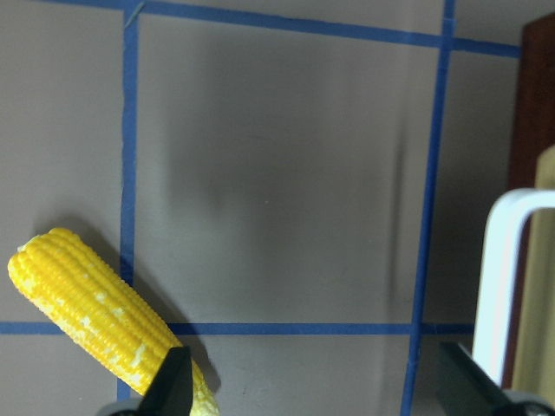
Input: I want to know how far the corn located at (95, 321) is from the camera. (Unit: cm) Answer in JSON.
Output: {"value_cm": 25.9}
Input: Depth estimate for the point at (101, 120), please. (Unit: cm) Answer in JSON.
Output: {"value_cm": 28.8}
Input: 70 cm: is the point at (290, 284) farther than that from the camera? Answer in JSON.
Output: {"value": false}
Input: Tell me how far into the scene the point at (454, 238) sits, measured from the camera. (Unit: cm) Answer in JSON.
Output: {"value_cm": 34.6}
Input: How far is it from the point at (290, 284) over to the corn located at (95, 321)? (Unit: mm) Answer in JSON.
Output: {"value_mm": 145}
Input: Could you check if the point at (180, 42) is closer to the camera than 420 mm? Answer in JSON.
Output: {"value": true}
